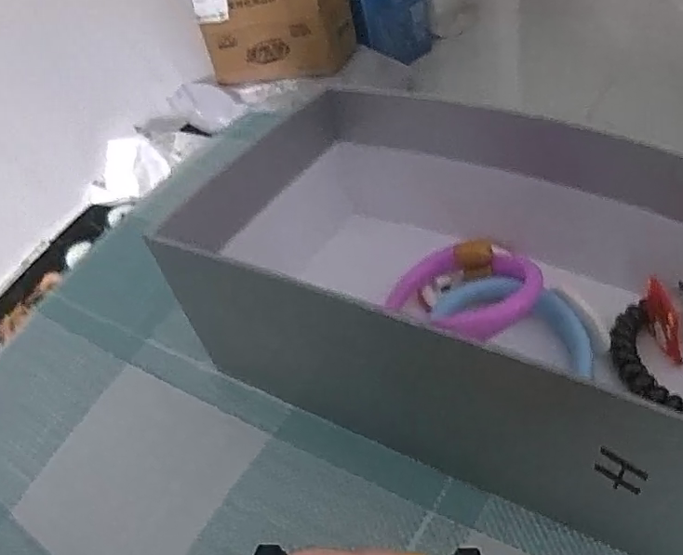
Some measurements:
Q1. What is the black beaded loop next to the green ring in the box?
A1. There is no green ring there; the plain ring nearest the black beads is light blue.

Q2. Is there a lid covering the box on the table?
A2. No, it's open.

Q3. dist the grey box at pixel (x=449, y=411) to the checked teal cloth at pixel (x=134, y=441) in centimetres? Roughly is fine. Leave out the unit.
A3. 11

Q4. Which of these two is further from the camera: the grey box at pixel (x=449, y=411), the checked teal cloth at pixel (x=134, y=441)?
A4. checked teal cloth

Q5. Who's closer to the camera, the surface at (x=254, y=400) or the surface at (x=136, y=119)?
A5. surface at (x=254, y=400)

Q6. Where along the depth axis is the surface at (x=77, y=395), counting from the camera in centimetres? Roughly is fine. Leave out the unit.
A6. 20

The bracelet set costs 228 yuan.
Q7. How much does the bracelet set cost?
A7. The bracelet set costs 228 yuan.

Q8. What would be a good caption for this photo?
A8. An open grey box holding colorful rings and a beaded loop sits on a checked cloth.

